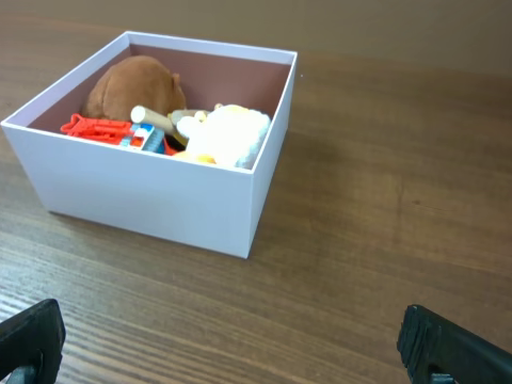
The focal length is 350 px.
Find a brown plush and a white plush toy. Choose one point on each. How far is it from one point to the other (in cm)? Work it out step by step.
Brown plush: at (138, 83), depth: about 32.3 cm
White plush toy: at (225, 138), depth: about 28.5 cm
Difference across the image: about 10.1 cm
Depth difference = 32.3 - 28.5 = 3.8 cm
Total distance = sqrt(difference across the image^2 + depth difference^2) = sqrt(10.1^2 + 3.8^2) = 10.8 cm
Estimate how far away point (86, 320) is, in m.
0.242
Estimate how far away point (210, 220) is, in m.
0.255
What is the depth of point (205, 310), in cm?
24.9
